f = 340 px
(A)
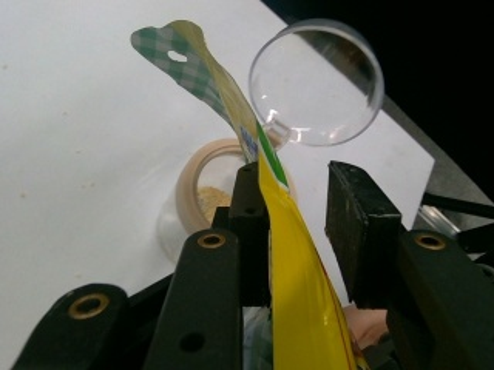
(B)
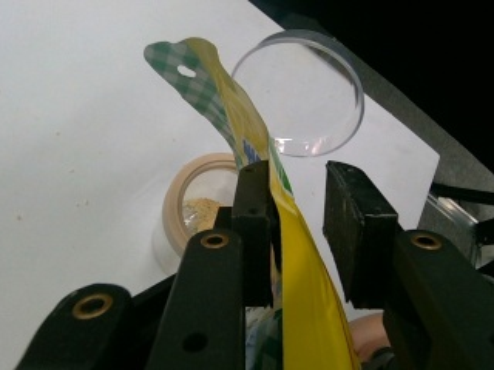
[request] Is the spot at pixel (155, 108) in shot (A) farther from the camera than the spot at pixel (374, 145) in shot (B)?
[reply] nope
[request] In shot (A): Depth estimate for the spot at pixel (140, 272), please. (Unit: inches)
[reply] 10.3 in
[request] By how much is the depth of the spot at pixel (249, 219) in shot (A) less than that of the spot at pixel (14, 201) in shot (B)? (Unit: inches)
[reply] 7.0 in
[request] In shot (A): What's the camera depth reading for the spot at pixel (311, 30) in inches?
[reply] 6.7 in
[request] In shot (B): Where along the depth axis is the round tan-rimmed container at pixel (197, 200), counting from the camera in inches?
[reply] 12.1 in
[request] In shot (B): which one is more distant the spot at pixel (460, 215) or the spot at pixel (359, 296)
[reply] the spot at pixel (460, 215)
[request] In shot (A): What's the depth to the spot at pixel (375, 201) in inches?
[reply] 3.1 in
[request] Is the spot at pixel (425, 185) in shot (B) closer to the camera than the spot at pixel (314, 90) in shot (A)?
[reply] nope
